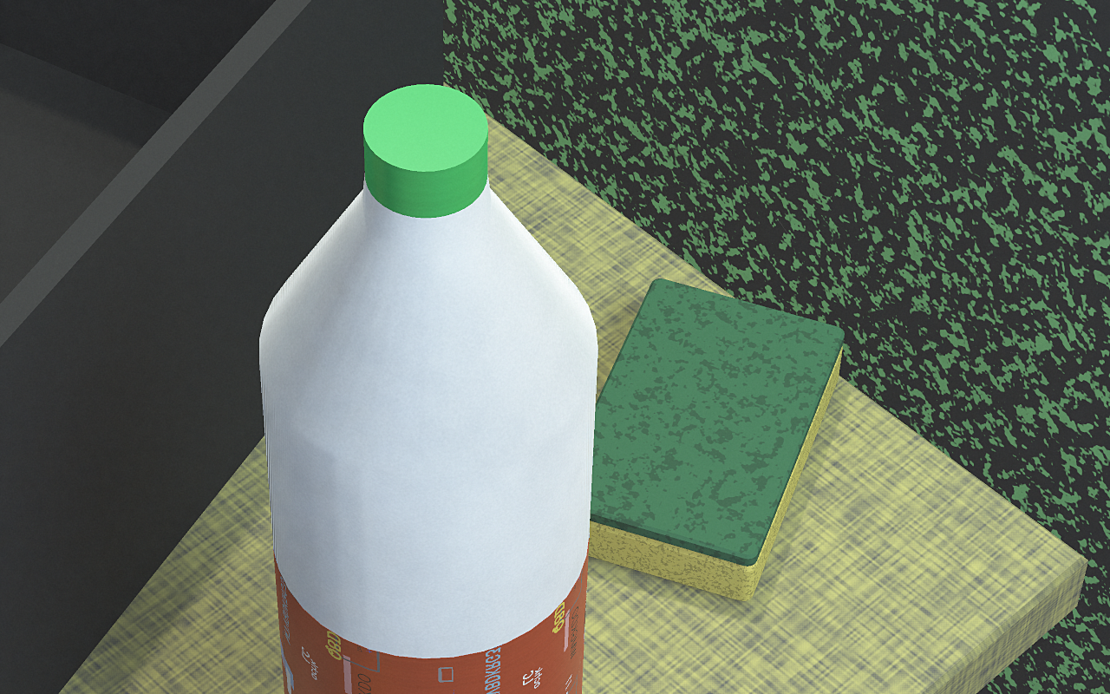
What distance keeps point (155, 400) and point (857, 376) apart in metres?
0.434

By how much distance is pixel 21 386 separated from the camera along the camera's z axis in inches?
35.19

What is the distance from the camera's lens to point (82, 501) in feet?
3.153

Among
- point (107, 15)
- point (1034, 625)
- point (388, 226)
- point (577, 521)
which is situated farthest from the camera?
point (107, 15)

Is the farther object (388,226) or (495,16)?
(495,16)

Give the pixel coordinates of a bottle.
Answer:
(429, 430)

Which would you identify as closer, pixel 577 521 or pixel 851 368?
pixel 577 521

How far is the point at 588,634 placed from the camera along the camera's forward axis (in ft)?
3.347

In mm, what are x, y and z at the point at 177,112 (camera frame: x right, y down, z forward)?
(-116, -72, 938)

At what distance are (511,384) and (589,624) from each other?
10.79 inches

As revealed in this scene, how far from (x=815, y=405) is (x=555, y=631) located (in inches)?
9.41

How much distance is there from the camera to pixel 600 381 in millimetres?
1095

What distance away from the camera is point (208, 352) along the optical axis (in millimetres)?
1005

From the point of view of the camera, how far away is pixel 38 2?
1.171 metres

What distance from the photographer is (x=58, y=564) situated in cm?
96.2

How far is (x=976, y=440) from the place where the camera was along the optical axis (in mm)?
1288

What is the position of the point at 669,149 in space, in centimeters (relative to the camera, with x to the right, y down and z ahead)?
(5.0, -8.7, 134.5)

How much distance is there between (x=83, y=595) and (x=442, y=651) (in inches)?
8.18
